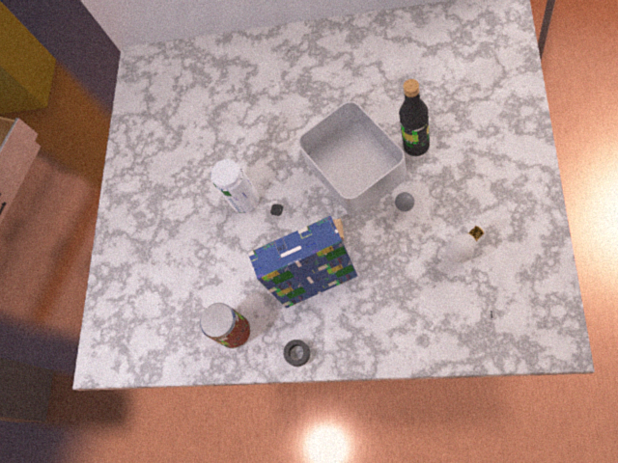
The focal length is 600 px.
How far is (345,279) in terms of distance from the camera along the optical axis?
125.0 cm

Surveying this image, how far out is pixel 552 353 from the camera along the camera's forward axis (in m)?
1.128

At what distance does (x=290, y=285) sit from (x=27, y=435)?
1.596 metres

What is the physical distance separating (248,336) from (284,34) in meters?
0.790

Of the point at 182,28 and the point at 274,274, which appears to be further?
the point at 182,28

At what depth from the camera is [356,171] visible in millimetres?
1354

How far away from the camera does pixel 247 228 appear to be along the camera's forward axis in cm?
136.3

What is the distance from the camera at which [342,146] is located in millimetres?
1385

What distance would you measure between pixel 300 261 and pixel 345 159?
0.378 m

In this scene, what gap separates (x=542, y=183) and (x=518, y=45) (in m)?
0.360

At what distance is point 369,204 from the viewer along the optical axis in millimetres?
1301

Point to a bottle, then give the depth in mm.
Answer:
[414,121], 1207 mm

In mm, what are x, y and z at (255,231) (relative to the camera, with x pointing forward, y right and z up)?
(1356, -122, 1)

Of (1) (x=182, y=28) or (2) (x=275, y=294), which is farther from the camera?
(1) (x=182, y=28)

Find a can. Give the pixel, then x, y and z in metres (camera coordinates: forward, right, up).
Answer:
(225, 325), at (1.171, -0.164, -0.185)

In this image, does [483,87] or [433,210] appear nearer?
[433,210]

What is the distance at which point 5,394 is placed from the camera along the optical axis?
6.657ft

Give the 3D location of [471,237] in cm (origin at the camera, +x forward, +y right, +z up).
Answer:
(120.0, 32.9, -1.3)

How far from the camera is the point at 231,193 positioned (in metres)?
1.273

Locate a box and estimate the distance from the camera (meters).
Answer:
[303,262], 1.089 meters
